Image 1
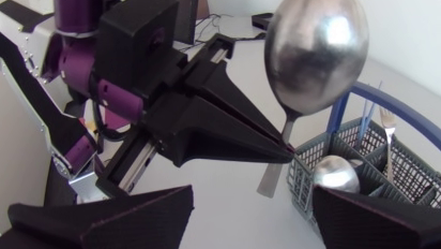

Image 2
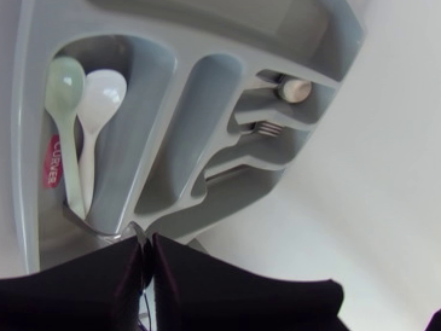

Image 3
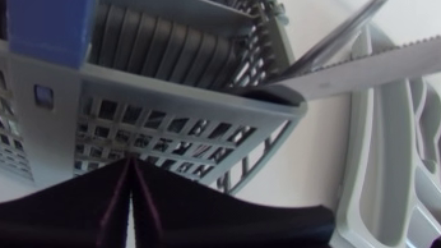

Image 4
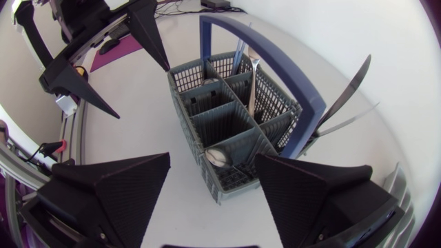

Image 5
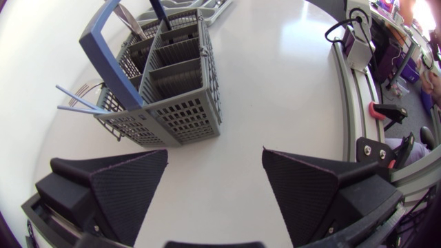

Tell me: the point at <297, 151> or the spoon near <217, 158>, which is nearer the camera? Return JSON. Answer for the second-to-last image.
{"value": "point at <297, 151>"}
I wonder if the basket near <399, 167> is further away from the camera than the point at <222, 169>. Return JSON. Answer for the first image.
{"value": false}
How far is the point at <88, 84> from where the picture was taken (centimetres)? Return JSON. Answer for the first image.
{"value_cm": 16.9}
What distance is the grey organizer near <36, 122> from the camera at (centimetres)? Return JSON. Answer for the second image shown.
{"value_cm": 8.8}
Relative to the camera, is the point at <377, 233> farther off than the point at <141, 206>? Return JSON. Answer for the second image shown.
{"value": true}
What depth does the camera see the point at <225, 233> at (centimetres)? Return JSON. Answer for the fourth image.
{"value_cm": 20.1}
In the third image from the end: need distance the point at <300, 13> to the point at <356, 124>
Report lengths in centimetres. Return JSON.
{"value_cm": 23.5}
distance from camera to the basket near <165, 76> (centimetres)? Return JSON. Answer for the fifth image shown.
{"value_cm": 19.5}
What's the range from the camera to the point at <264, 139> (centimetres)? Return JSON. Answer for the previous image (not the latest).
{"value_cm": 17.7}
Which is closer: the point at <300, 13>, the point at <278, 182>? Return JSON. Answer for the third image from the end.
{"value": "point at <278, 182>"}
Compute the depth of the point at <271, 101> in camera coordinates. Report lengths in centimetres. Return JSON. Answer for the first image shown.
{"value_cm": 61.5}
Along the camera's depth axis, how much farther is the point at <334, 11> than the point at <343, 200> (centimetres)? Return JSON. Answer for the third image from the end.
{"value_cm": 30.6}
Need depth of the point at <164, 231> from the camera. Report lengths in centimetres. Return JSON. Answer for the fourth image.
{"value_cm": 20.2}
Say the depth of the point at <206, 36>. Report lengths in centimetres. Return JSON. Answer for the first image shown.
{"value_cm": 114.6}
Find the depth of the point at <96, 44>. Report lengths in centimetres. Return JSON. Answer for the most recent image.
{"value_cm": 8.3}
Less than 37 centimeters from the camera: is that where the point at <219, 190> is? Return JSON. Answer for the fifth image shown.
{"value": true}
